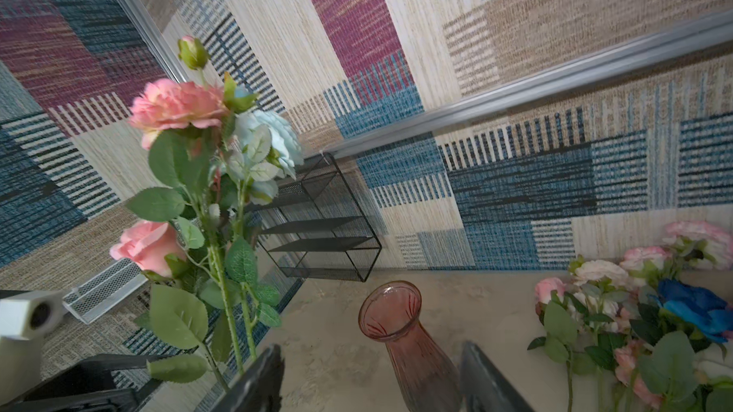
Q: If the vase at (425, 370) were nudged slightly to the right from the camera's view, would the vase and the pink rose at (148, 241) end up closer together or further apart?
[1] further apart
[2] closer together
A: [1] further apart
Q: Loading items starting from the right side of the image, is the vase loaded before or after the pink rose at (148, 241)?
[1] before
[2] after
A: [1] before
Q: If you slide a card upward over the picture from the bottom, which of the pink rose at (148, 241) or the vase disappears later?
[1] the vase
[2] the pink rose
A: [2] the pink rose
